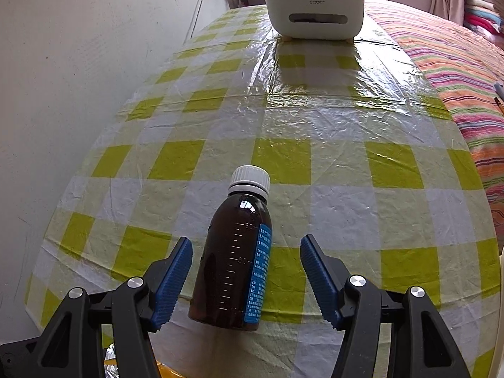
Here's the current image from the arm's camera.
quick one: x, y, z of the brown medicine bottle from the camera in mm? axes x right, y up, z backward.
(-8, -44, -118)
